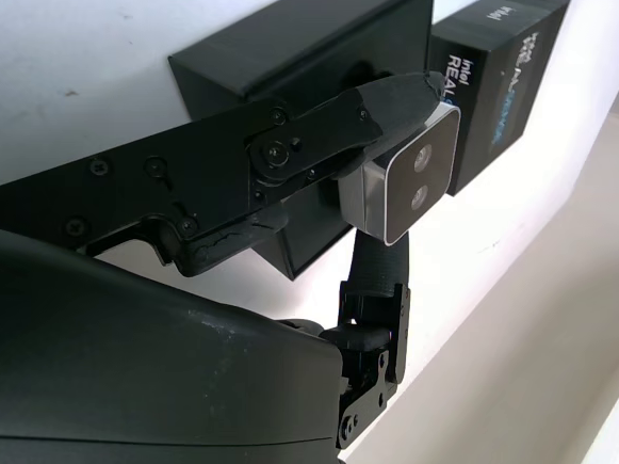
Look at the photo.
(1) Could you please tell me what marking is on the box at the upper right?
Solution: Intel RealSense lettering
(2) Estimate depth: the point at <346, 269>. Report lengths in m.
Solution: 0.303
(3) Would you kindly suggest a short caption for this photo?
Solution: Robot gripper holding a small silver device
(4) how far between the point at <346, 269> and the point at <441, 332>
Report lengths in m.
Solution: 0.425
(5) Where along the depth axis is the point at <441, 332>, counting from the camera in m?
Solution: 0.663
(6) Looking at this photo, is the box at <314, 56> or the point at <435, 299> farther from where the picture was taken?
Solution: point at <435, 299>
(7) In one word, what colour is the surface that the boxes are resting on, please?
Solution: White
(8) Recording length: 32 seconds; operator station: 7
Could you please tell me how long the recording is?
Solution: The recording is 32 seconds long.
